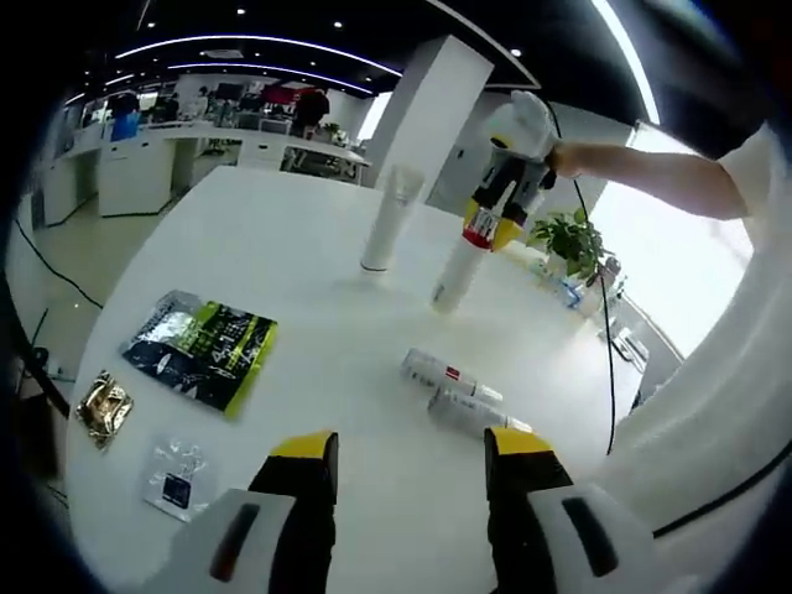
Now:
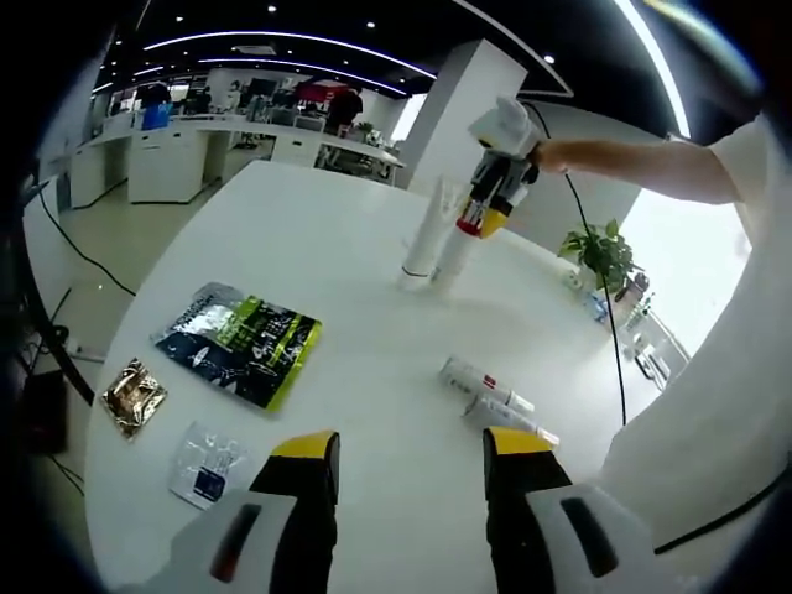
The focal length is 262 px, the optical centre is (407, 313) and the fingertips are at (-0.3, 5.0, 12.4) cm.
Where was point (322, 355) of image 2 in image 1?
[279, 355]
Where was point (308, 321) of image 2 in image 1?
[265, 322]
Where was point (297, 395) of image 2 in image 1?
[256, 396]
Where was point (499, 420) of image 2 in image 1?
[465, 411]
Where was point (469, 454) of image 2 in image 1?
[436, 448]
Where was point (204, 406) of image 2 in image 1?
[168, 413]
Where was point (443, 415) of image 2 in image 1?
[406, 408]
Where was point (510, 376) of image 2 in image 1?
[474, 366]
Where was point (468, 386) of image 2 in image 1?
[430, 379]
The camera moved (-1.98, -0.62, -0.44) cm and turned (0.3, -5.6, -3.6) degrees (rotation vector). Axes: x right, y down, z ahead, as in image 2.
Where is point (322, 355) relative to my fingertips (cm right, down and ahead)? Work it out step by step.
Match in image 1: (279, 355)
Lens distortion: too large to triangulate
Depth: about 25.0 cm
Right of the camera: about -8.5 cm
Down from the camera: about 4.2 cm
Offset = (right, down, depth) - fingertips = (-8.5, 4.2, 25.0) - (-0.3, 5.0, 12.4) = (-8.2, -0.8, 12.6) cm
Is that point where the fingertips would close? no
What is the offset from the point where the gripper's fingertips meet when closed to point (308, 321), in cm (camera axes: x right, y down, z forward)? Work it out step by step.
Match in image 1: (265, 322)
Lens distortion: too large to triangulate
Depth: about 26.4 cm
Right of the camera: about -10.5 cm
Down from the camera: about 0.8 cm
Offset = (right, down, depth) - fingertips = (-10.5, 0.8, 26.4) - (-0.3, 5.0, 12.4) = (-10.2, -4.2, 14.0) cm
Is that point where the fingertips would close? no
